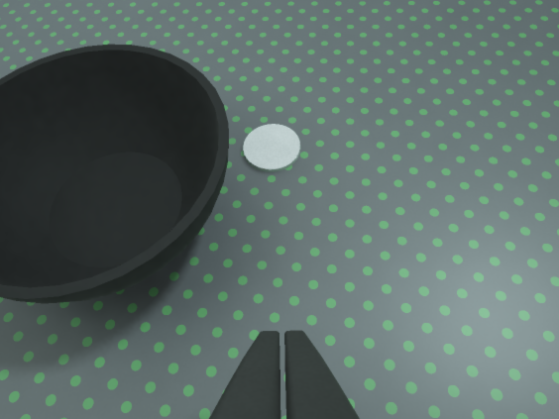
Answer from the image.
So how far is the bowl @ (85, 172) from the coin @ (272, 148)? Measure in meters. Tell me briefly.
About 0.07 meters apart.
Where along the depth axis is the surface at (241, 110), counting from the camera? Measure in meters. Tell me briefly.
Roughly 0.19 meters.
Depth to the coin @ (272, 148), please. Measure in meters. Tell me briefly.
Estimated at 0.18 meters.
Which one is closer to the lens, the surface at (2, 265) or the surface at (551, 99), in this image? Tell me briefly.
The surface at (2, 265) is closer.
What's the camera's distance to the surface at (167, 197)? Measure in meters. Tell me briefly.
I'd say 0.17 meters.
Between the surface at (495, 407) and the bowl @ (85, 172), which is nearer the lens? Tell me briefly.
The surface at (495, 407) is nearer.
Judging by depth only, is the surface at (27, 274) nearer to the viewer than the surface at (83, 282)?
No.
